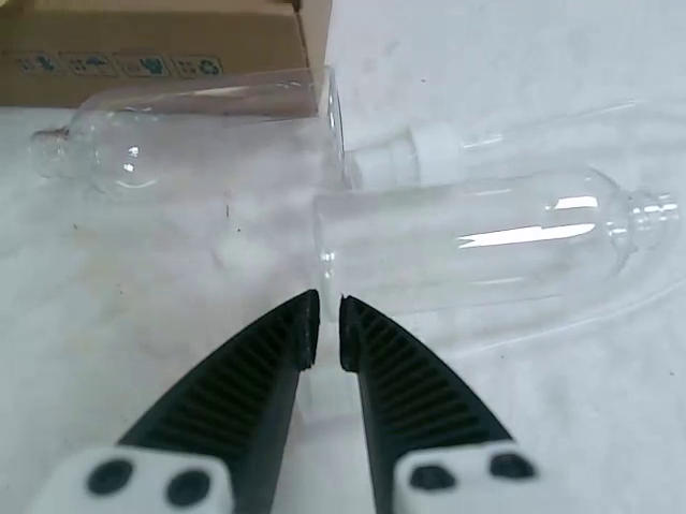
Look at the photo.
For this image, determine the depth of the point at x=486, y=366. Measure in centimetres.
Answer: 16.5 cm
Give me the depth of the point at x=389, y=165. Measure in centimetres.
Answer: 19.4 cm
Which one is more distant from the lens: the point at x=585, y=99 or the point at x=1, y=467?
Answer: the point at x=585, y=99
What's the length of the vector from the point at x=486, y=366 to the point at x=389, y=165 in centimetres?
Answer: 8.5 cm
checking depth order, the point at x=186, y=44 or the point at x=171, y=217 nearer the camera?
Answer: the point at x=186, y=44
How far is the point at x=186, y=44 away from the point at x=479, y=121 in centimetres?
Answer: 12.1 cm
